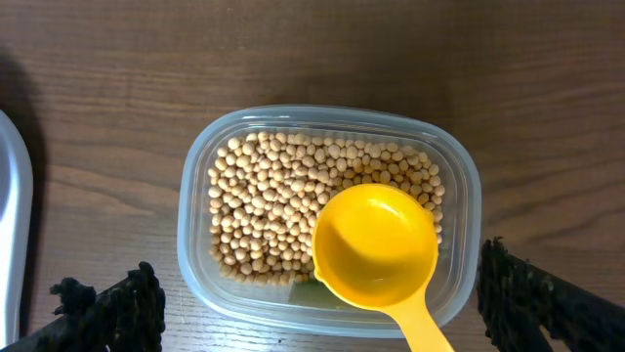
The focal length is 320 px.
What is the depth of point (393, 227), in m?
0.173
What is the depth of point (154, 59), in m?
0.249
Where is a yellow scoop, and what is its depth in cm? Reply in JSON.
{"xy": [374, 236], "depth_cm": 17.6}
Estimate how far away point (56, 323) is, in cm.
6.7
